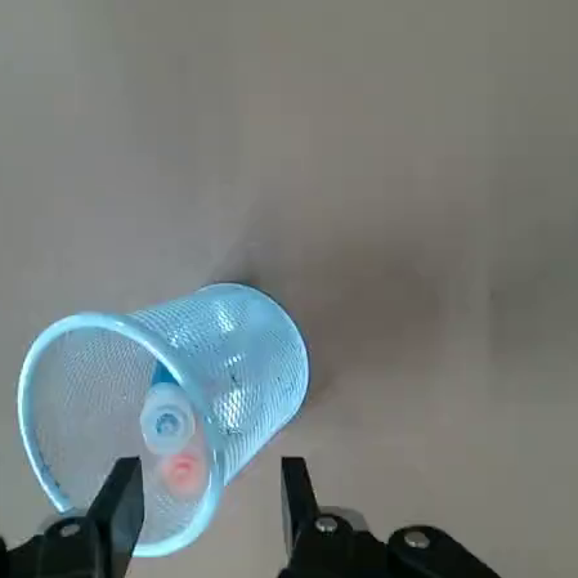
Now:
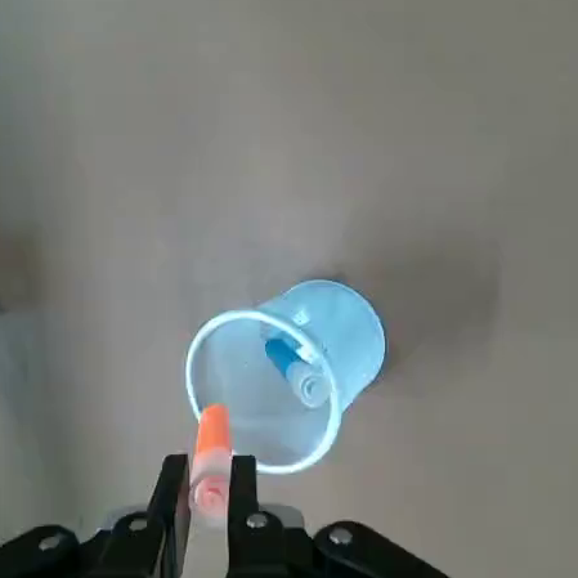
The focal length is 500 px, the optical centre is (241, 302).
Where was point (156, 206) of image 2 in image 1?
[14, 226]
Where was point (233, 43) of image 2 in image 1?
[90, 22]
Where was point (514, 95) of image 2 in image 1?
[418, 72]
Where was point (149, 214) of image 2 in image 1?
[8, 235]
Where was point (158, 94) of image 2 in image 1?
[11, 89]
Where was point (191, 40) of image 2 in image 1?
[43, 21]
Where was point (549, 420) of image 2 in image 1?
[486, 493]
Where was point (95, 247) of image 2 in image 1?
out of view
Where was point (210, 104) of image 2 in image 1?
[68, 99]
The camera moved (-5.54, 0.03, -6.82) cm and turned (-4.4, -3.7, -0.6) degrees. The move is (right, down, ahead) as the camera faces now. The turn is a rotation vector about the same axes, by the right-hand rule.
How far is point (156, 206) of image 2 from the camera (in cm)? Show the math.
Same point in image 1: (14, 226)
Lens distortion: small
Corrected for the turn = (14, 226) rotated by (4.4, 3.7, 0.6) degrees = (50, 187)
Disparity in x = 50 - 156 = -106 px
Pixels from centre = 50 - 241 = -191 px
Depth = (focal length * move right - pixels from centre * move ahead) / disparity = (500 * (-5.54) - (-191) * (-6.82)) / (-106) = (-2770 - 1302.62) / (-106) = -4072.62 / (-106) = 38.4 cm
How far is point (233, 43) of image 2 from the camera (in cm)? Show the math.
Same point in image 1: (90, 22)
Lens distortion: small
Corrected for the turn = (90, 22) rotated by (4.4, 3.7, 0.6) degrees = (122, -27)
Disparity in x = 122 - 233 = -111 px
Pixels from centre = 122 - 241 = -119 px
Depth = (focal length * move right - pixels from centre * move ahead) / disparity = (500 * (-5.54) - (-119) * (-6.82)) / (-111) = (-2770 - 811.58) / (-111) = -3581.58 / (-111) = 32.3 cm
